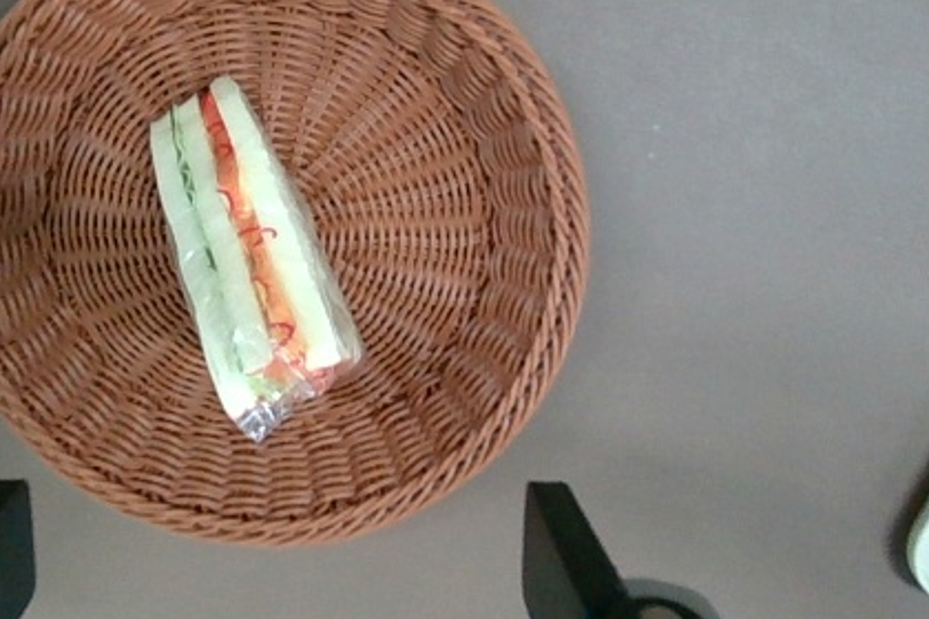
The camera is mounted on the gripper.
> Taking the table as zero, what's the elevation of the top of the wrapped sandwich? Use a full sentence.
The top of the wrapped sandwich is 13.2 cm above the table.
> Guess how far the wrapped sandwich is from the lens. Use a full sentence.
The estimated depth of the wrapped sandwich from the camera is 32.0 cm.
